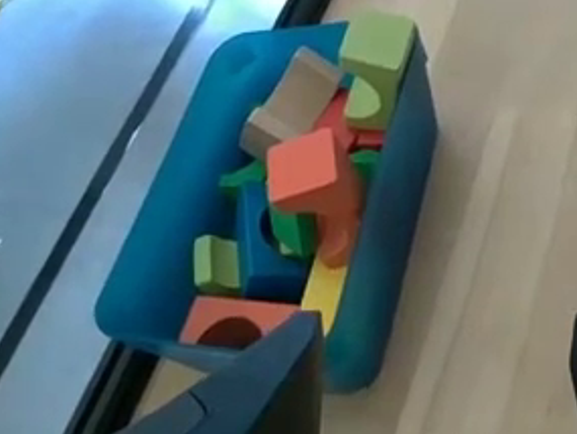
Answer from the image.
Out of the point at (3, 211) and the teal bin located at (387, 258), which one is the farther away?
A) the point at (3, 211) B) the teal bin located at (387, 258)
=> A
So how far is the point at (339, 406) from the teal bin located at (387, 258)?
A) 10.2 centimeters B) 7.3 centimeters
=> B
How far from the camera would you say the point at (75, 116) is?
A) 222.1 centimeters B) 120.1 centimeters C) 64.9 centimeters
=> A
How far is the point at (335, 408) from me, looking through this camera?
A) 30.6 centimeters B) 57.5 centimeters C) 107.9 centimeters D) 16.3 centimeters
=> A
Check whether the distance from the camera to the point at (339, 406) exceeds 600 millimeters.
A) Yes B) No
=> B
